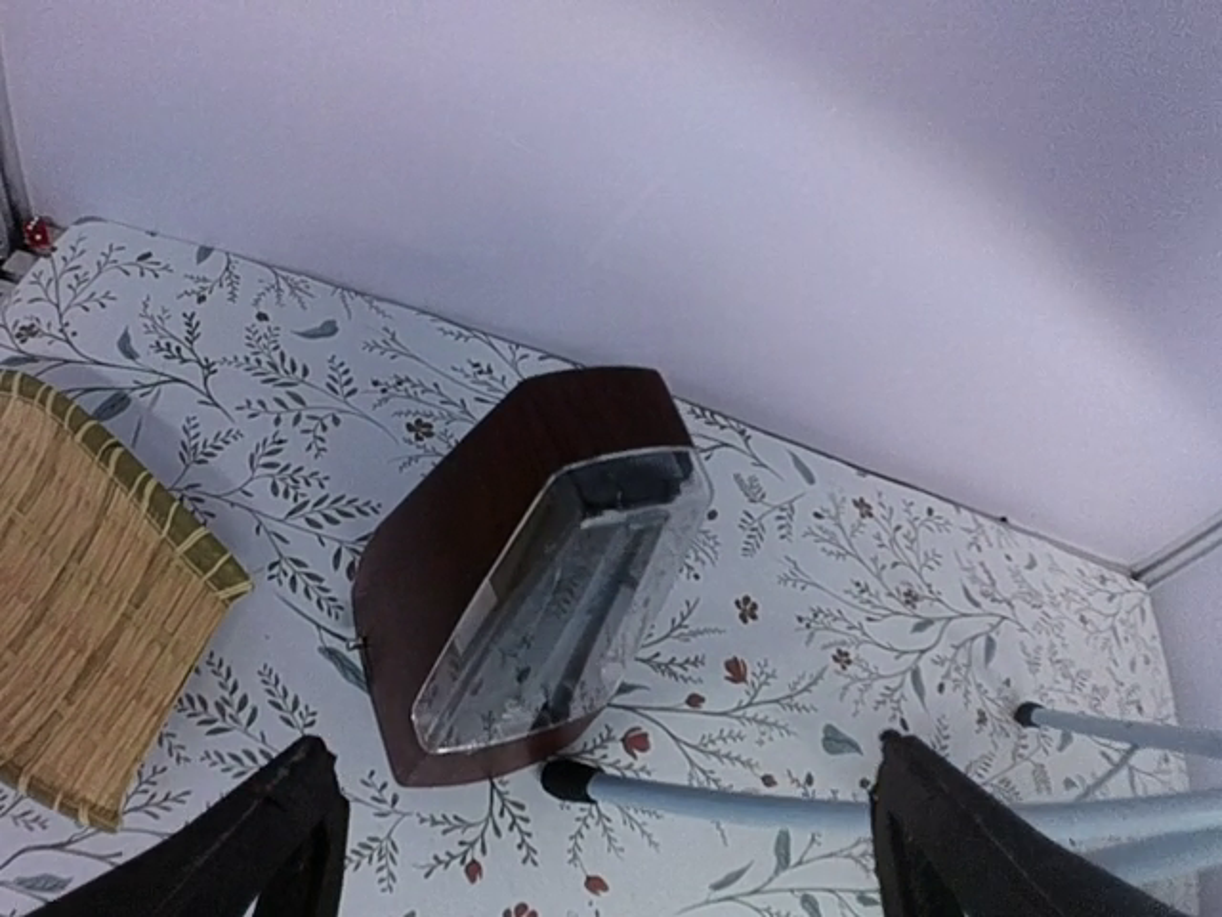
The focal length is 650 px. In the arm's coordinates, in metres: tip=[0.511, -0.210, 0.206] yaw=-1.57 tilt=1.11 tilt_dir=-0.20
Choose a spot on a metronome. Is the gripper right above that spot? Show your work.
Metronome: at (518, 575)
Going straight down, the gripper lands at: (434, 824)
Error right in the image ~ -0.009 m (measured in the arm's xy plane; from this camera angle, the point appears right of the landing spot)
Error up in the image ~ 0.049 m
Image right, in the arm's axes = (cos(yaw), sin(yaw)) = (cos(-1.57), sin(-1.57)) = (0.001, -1.000)
Image up, in the arm's axes = (-sin(yaw), cos(yaw)) = (1.000, 0.001)
Move = error right * image right + error up * image up = -0.009 * (0.001, -1.000) + 0.049 * (1.000, 0.001) = (0.049, 0.009) m
Goal = tip + move = (0.511, -0.210) + (0.049, 0.009) = (0.560, -0.201) m
Distance to move = sqrt(0.049**2 + 0.009**2) = 0.050 m
Lined up (within 0.02 m)? 0.050 >= 0.02, so no
